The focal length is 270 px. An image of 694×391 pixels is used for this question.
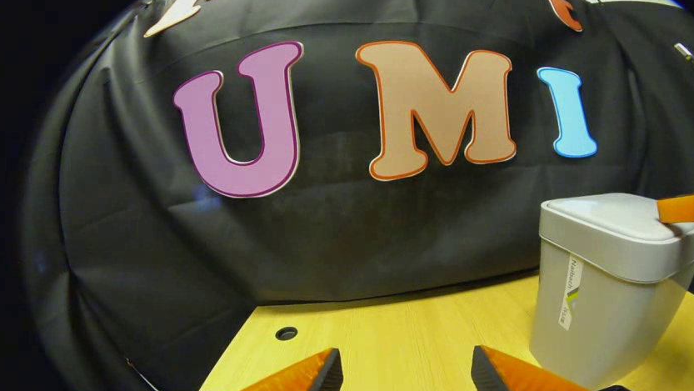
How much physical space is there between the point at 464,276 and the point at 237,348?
54.3 centimetres

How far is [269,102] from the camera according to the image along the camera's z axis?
1.409 feet

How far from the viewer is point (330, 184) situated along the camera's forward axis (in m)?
0.488

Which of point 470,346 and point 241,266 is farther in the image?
point 241,266

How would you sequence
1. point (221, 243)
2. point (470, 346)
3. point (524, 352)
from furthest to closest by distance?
point (221, 243), point (470, 346), point (524, 352)

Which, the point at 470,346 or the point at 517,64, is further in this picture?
the point at 517,64

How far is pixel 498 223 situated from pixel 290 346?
1.736ft

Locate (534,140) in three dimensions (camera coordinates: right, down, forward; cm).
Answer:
(40.0, -16.0, 47.5)

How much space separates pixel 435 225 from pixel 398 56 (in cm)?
38.7

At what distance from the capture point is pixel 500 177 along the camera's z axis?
0.487 metres

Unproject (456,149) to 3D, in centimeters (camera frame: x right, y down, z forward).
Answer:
(20.3, -10.6, 47.6)

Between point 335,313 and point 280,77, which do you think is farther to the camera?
point 335,313

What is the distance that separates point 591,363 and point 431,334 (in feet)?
1.020

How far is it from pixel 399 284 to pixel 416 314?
8.4 cm

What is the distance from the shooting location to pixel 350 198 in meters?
0.494

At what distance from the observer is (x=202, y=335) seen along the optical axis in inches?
20.16

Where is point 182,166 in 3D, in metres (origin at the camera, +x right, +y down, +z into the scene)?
(-0.351, -0.085, 0.485)

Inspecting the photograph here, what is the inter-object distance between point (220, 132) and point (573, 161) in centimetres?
77.4

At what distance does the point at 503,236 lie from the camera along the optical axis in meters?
0.501

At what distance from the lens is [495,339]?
35.1cm

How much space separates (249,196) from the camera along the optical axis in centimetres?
49.1

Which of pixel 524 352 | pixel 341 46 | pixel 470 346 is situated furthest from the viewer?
pixel 341 46

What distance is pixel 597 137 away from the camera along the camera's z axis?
0.461 meters
